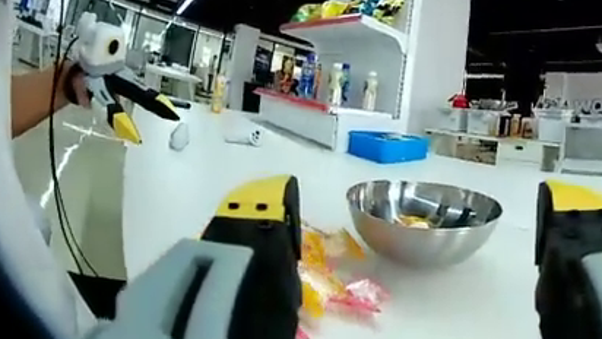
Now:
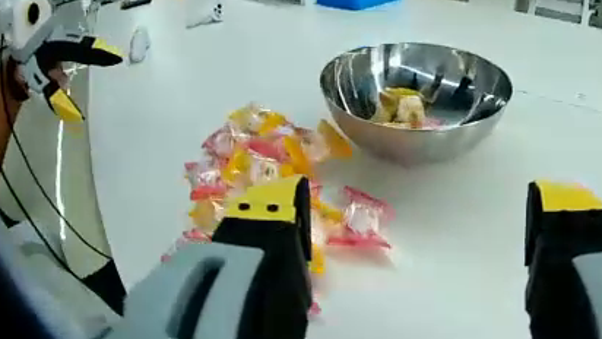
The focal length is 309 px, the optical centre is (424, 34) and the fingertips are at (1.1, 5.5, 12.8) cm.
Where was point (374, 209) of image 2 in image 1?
[373, 286]
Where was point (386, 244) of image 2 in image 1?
[380, 311]
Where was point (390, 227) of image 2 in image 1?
[389, 306]
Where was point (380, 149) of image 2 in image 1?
[388, 247]
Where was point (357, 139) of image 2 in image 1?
[370, 239]
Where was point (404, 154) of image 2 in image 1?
[407, 249]
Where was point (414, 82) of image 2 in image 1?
[424, 212]
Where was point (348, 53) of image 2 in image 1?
[371, 182]
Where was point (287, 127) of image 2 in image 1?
[310, 228]
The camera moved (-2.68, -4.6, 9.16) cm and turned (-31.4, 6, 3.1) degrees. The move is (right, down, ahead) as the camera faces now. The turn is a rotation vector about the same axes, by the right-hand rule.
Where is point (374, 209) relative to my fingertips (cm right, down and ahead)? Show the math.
Match in image 1: (373, 286)
Lens distortion: too large to triangulate
Depth by eye: about 22.4 cm
Right of the camera: about -4.2 cm
Down from the camera: about 14.5 cm
Offset = (right, down, depth) - fingertips = (-4.2, 14.5, 22.4) - (1.1, 5.5, 12.8) = (-5.3, 9.0, 9.6) cm
If I closed now, would that point be between the fingertips? no
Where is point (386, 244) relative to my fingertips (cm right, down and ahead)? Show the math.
Match in image 1: (380, 311)
Lens distortion: too large to triangulate
Depth by eye: about 19.5 cm
Right of the camera: about -2.9 cm
Down from the camera: about 16.1 cm
Offset = (right, down, depth) - fingertips = (-2.9, 16.1, 19.5) - (1.1, 5.5, 12.8) = (-4.0, 10.6, 6.7) cm
If I closed now, would that point be between the fingertips? no
